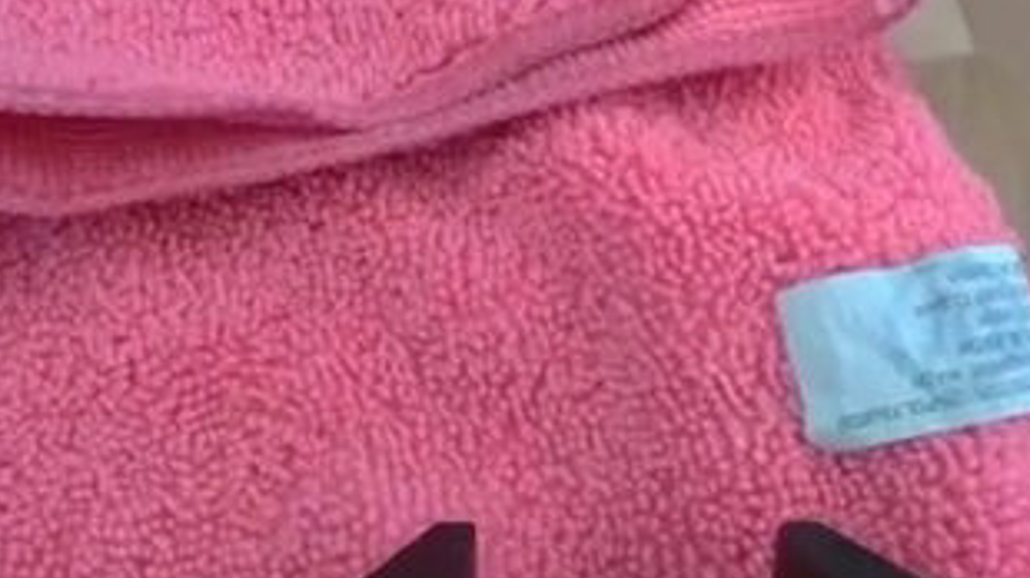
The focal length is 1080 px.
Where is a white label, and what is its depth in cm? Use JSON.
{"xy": [925, 347], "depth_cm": 11.4}
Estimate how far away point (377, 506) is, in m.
0.117
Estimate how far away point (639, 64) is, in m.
0.128
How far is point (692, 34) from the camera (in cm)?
12.8
